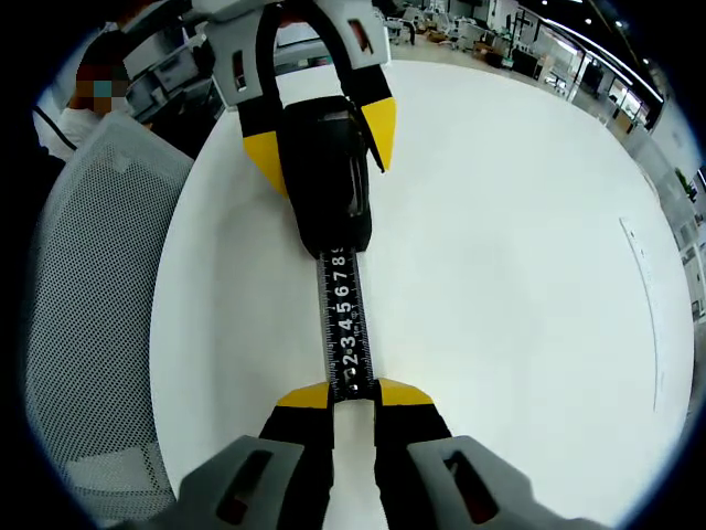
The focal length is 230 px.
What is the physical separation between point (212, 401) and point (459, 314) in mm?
178

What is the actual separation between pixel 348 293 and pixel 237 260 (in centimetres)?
9.2

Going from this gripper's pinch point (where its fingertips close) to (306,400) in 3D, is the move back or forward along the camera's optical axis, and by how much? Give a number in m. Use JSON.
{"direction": "back", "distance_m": 0.041}

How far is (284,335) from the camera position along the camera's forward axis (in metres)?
0.138

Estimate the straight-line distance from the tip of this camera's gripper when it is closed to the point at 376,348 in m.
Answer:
0.020

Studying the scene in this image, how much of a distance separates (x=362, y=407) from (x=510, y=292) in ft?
0.411

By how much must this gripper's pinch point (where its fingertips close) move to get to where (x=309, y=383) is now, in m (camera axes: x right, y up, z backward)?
(-0.032, -0.004, -0.001)

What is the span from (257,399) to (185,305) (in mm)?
96

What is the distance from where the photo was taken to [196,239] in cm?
17.3

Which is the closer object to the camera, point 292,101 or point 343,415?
point 343,415

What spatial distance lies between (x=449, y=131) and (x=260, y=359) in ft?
0.912

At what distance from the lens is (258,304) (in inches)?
5.79

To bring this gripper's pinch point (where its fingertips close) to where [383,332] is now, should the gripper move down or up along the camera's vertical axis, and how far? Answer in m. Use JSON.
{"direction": "up", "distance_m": 0.026}

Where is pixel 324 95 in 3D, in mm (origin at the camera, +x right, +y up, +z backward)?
(-45, 251, -257)

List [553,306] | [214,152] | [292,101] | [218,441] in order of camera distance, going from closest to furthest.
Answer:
[218,441]
[553,306]
[214,152]
[292,101]

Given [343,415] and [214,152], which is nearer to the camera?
[343,415]

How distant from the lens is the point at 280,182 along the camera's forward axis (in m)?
0.133

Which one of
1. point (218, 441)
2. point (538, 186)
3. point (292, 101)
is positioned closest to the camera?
point (218, 441)

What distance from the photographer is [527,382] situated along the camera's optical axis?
114 millimetres

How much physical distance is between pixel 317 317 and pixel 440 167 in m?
0.165

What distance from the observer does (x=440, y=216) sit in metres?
0.165

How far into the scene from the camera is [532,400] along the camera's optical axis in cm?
10.8

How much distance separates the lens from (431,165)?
0.187 meters

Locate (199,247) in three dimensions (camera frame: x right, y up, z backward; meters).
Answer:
(-0.137, 0.022, -0.169)

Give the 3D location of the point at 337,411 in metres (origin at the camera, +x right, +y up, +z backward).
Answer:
(-0.011, -0.081, -0.119)

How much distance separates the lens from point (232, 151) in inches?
8.63

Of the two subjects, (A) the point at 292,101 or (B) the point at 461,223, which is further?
(A) the point at 292,101
